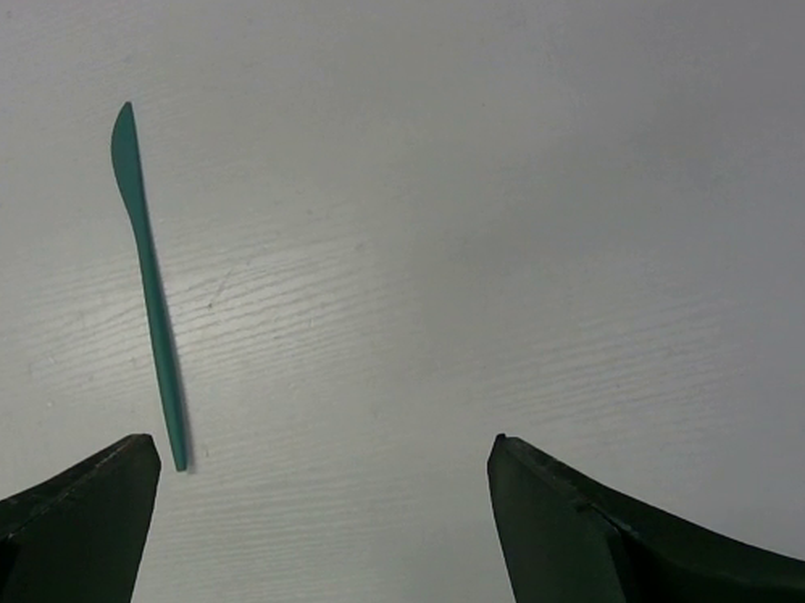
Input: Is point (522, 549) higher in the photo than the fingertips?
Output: No
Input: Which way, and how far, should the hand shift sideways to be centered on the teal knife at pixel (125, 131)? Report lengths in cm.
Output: Left by 9.9 cm
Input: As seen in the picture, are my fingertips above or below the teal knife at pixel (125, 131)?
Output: Below
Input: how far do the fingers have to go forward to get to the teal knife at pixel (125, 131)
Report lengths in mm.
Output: 214 mm
